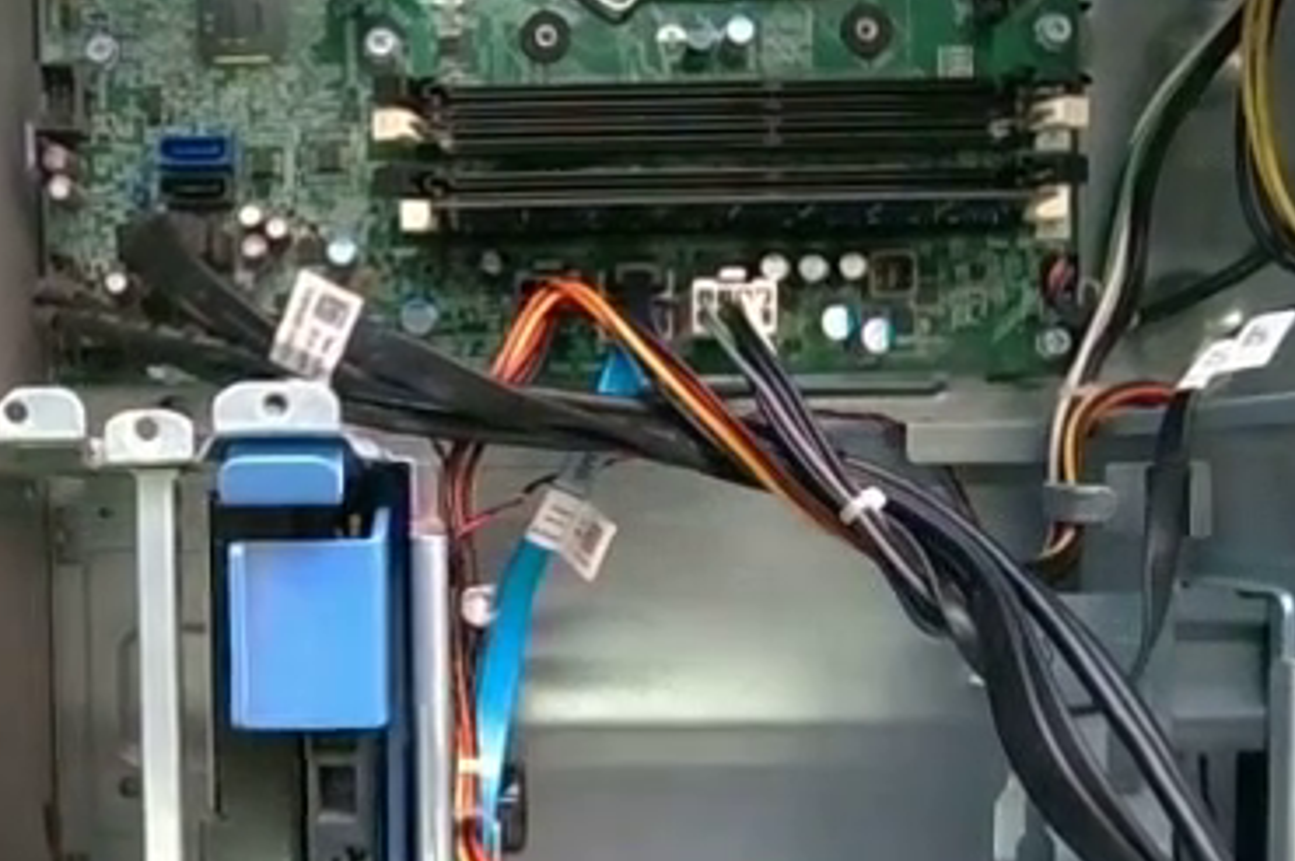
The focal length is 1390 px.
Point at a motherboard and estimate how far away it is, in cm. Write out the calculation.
Pixel: (670, 1)
Edge pixels: (43, 40), (1079, 40)
Size in the image = 1079 - 43 = 1036 px
Physical size: about 24.2 cm
Distance = focal length * physical size / size in the image = 1390 * 24.2 / 1036 = 32.5 cm
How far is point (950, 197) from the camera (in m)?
0.292
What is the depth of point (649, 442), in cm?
27.4
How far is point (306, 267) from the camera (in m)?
0.327
